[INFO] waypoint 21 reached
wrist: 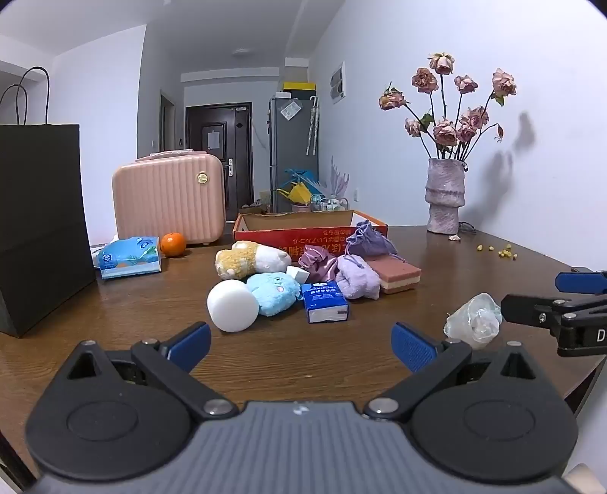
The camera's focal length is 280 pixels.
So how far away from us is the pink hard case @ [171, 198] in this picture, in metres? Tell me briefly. It's about 0.66m away.
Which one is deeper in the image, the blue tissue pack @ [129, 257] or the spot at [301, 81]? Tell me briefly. The spot at [301, 81] is the farther one.
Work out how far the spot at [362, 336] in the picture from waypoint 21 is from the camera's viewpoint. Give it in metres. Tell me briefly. I'd estimate 0.33m.
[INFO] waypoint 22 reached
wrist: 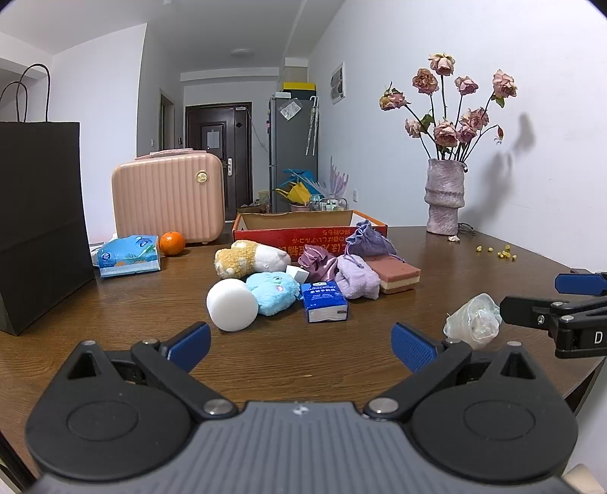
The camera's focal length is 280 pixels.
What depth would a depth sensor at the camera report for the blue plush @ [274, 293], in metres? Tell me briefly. Somewhere near 0.37m.
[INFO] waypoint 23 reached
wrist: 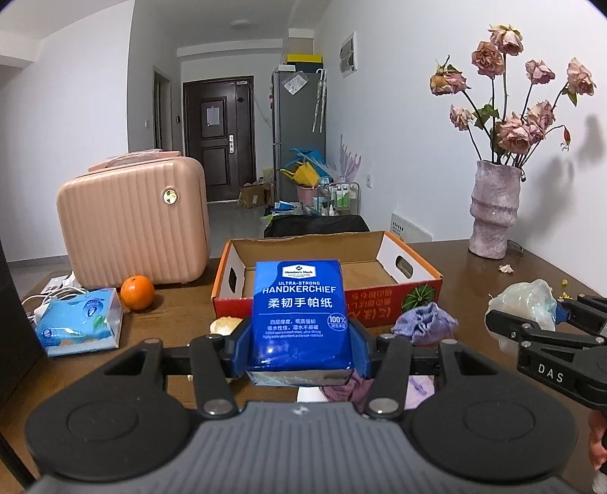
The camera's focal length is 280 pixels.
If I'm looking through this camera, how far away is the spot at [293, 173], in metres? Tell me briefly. Roughly 2.78m from the viewpoint.
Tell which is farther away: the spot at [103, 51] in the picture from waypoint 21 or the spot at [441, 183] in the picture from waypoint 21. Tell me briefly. The spot at [103, 51] in the picture from waypoint 21 sits farther back.
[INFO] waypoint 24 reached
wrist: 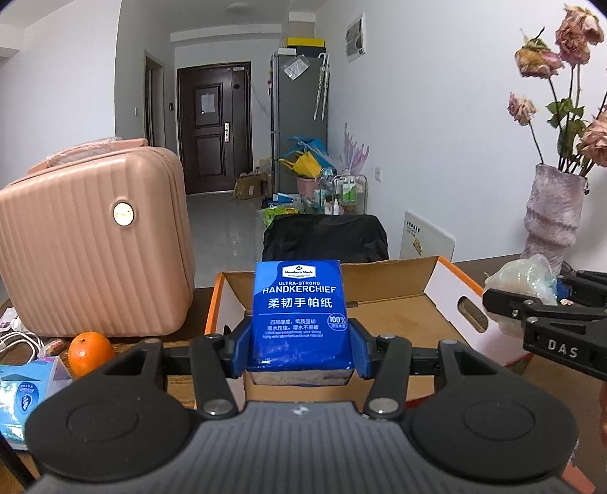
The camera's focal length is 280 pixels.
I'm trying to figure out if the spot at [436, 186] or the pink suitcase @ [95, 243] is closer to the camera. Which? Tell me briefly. The pink suitcase @ [95, 243] is closer to the camera.
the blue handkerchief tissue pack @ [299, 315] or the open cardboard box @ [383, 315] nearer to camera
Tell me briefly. the blue handkerchief tissue pack
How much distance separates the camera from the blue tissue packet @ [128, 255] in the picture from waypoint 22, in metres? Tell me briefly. I'd say 0.49m.
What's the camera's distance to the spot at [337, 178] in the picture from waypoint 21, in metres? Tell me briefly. It's about 2.60m away.
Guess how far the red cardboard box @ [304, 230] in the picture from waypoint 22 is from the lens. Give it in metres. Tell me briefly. About 0.57m.
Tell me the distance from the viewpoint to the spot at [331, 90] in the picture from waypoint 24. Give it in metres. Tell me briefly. It's about 2.43m away.
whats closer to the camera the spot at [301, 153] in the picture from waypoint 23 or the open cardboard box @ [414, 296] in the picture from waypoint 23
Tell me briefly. The open cardboard box @ [414, 296] in the picture from waypoint 23 is in front.
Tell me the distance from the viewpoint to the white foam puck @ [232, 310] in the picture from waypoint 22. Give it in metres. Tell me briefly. Roughly 0.32m.
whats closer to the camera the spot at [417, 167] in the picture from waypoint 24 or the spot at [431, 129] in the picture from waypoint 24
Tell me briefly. The spot at [431, 129] in the picture from waypoint 24 is in front.
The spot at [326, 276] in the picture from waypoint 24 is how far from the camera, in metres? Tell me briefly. 0.16m.
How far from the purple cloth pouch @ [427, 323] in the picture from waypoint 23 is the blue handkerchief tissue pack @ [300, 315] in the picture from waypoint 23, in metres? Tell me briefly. approx 0.18m
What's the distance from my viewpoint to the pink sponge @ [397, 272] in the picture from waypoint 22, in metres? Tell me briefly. 0.44m or so.
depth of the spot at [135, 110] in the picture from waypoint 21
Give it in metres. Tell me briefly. 2.25m.
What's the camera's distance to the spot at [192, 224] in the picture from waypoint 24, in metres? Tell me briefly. 3.12m, roughly.
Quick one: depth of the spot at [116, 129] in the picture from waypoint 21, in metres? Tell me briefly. 2.26m, roughly.
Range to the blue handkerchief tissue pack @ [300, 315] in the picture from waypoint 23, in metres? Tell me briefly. Around 0.14m.
